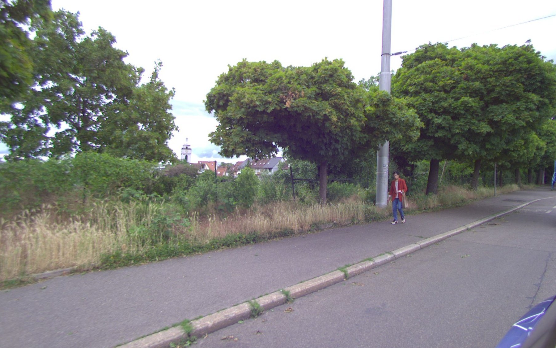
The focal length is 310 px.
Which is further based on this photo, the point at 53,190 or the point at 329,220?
the point at 329,220

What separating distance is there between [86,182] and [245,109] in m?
3.20

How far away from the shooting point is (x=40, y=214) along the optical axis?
4.85 meters

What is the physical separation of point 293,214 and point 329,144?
1988 millimetres

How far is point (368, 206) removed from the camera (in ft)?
32.3

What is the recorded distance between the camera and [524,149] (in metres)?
17.6

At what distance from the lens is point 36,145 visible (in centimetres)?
1184

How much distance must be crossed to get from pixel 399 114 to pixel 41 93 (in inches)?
543

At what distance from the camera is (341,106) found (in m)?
6.55

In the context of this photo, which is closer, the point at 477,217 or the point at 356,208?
the point at 356,208

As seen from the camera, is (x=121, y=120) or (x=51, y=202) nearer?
(x=51, y=202)

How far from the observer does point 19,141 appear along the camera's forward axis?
13.2 m

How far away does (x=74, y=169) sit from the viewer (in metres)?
5.20

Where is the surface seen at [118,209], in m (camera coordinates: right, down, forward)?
(-2.92, 0.63, 5.62)

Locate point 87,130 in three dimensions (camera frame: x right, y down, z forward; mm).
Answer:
(-7869, -1737, 12660)

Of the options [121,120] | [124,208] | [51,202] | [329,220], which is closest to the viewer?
[51,202]

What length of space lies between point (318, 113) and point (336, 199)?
4794 mm

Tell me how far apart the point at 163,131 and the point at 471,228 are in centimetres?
1270

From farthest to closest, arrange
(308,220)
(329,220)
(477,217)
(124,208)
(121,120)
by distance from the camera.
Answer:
1. (121,120)
2. (477,217)
3. (329,220)
4. (308,220)
5. (124,208)

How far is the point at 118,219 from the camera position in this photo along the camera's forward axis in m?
5.26

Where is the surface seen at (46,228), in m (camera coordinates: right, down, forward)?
(-3.44, 0.77, 4.55)

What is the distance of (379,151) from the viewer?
11.3m

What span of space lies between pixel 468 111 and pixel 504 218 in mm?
3926
